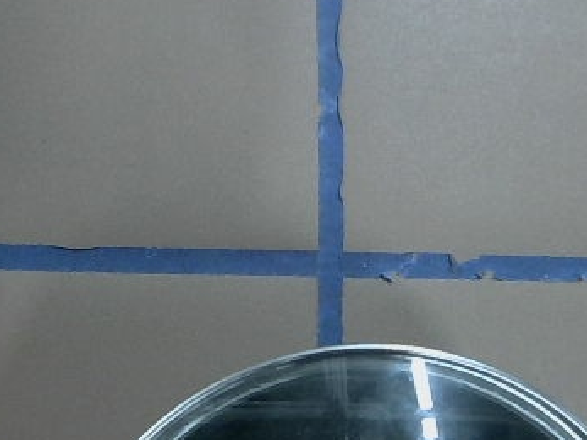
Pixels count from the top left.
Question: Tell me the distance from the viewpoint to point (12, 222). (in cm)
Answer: 29.7 centimeters.

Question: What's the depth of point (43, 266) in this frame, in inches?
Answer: 11.6 inches.

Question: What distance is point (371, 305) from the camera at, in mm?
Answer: 301 millimeters.

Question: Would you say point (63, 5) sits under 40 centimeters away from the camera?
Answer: Yes.

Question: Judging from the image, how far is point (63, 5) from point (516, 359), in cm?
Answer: 22.1 centimeters.

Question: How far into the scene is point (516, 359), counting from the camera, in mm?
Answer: 303 millimeters.

